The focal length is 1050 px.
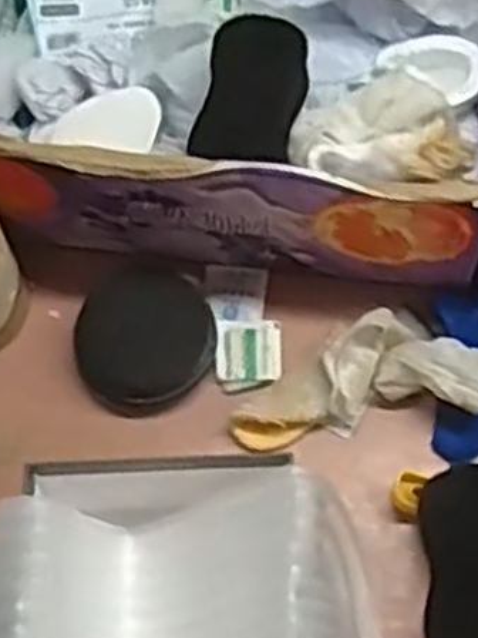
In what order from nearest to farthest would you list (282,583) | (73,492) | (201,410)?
(282,583) → (73,492) → (201,410)

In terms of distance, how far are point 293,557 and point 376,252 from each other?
22.0 cm

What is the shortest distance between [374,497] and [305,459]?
0.052 m

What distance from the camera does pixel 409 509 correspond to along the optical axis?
655 millimetres

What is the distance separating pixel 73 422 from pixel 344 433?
0.184m

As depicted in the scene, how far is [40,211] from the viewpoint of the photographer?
27.75 inches

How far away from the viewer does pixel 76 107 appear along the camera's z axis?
749 millimetres

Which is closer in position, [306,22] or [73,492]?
[73,492]

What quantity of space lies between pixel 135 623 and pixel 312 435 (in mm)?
168

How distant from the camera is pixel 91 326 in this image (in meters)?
0.715

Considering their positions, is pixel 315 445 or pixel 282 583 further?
pixel 315 445

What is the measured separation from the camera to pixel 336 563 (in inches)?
24.71

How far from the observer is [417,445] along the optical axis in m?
0.690

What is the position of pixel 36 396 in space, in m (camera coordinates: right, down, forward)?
(-0.137, 0.053, 0.711)

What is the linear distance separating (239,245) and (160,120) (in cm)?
10.9

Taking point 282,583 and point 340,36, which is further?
point 340,36

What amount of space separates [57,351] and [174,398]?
87 millimetres

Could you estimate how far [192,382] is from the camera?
2.318 ft

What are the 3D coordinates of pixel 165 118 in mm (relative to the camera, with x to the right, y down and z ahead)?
(-50, -136, 746)

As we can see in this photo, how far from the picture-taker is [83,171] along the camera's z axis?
63.3 centimetres

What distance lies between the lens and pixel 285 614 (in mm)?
552

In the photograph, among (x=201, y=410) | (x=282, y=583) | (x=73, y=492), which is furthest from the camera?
(x=201, y=410)

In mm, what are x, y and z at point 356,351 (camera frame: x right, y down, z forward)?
(77, 21, 681)
